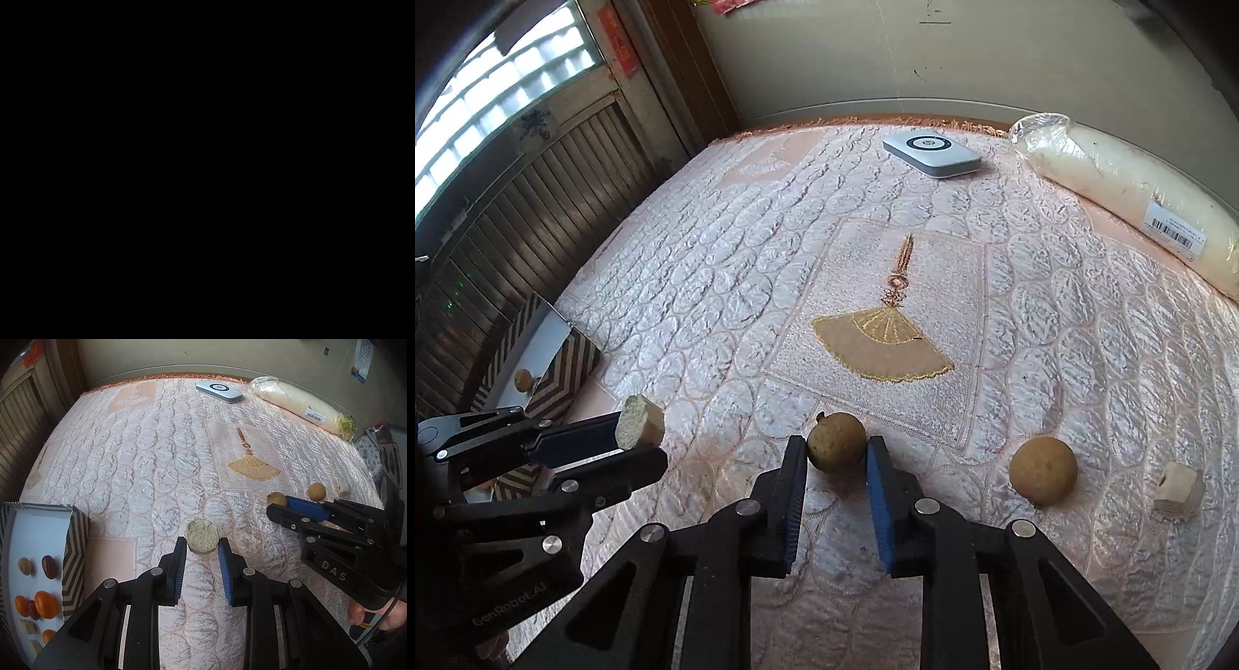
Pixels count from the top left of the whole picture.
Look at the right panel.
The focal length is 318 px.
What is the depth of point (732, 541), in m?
0.07
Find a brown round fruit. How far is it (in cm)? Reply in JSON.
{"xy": [836, 447], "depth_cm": 11.3}
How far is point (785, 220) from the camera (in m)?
0.23
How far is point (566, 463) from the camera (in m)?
0.10
